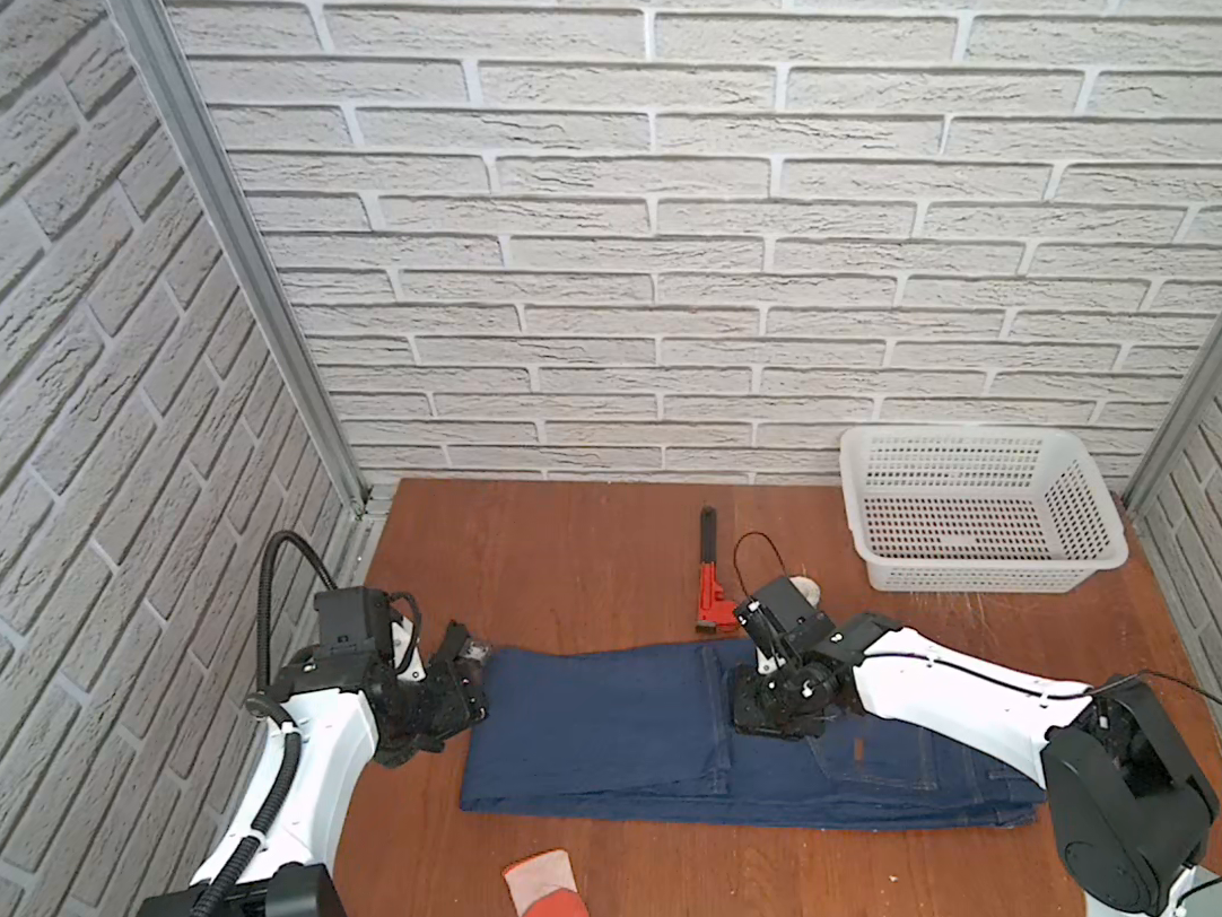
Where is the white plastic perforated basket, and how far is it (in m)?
(1019, 508), 1.241 m
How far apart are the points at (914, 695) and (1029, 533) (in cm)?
67.8
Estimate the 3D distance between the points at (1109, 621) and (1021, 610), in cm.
11.7
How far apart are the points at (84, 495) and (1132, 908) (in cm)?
88.9
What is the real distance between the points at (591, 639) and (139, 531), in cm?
50.1
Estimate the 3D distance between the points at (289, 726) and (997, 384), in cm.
98.4
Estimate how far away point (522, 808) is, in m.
0.920
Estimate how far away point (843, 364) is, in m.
1.121
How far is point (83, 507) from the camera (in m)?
0.716
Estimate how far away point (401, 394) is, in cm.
114.9
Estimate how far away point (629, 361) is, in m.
1.109
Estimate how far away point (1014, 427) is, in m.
1.195
